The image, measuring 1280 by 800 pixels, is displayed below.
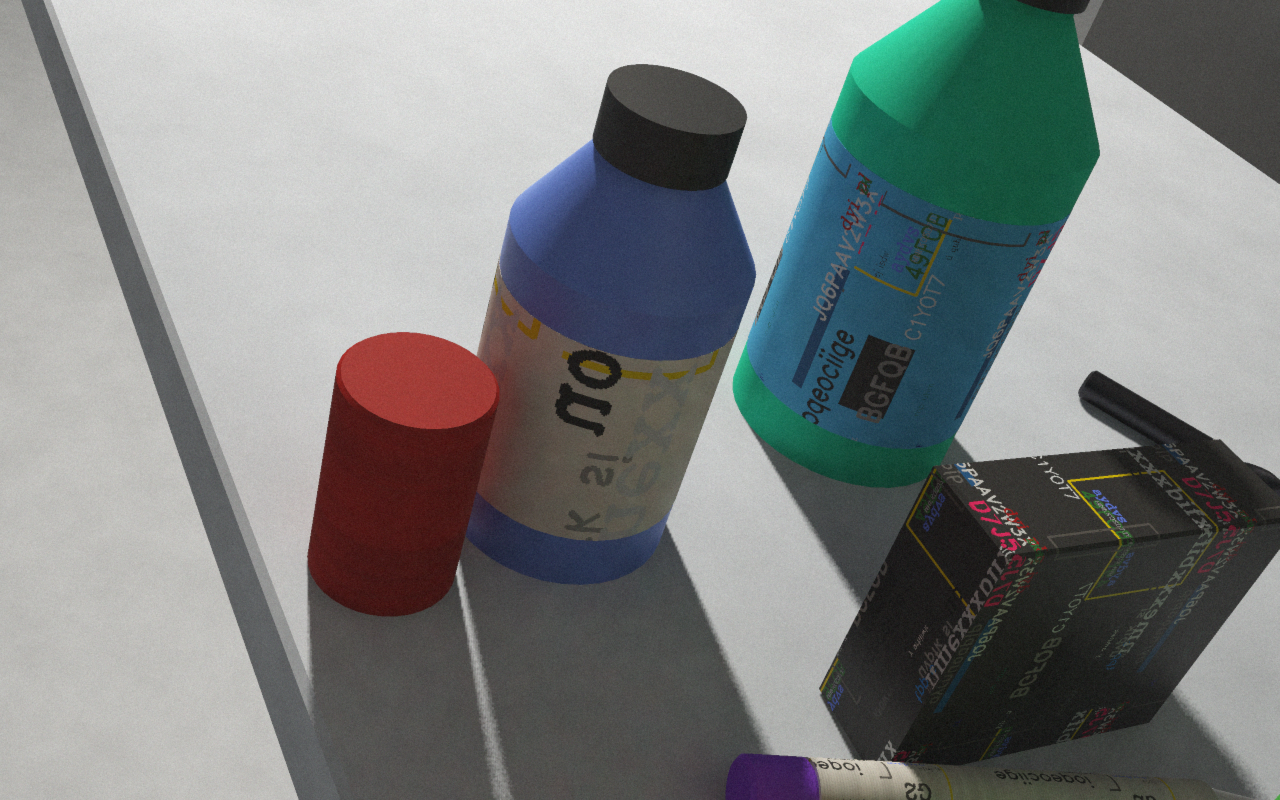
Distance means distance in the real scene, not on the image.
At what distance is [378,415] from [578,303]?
0.153 feet

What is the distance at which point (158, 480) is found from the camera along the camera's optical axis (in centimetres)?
149.4

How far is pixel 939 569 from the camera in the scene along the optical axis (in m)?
0.27

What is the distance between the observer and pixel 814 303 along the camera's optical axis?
0.36 metres

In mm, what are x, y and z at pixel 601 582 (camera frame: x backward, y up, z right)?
(-325, -44, -9)

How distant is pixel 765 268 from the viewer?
0.47 m

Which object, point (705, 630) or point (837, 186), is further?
point (837, 186)

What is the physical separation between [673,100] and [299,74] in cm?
26.1

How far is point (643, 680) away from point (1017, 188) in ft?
0.49

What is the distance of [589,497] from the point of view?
30.4 centimetres

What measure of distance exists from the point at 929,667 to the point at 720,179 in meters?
0.11

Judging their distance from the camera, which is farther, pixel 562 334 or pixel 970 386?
pixel 970 386

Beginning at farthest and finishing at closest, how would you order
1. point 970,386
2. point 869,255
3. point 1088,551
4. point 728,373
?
1. point 728,373
2. point 970,386
3. point 869,255
4. point 1088,551

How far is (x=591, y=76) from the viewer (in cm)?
55.8

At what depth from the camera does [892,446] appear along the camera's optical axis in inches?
14.74

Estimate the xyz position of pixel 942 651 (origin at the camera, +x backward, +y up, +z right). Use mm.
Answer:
(-274, -52, 62)

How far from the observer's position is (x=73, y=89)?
45.2cm
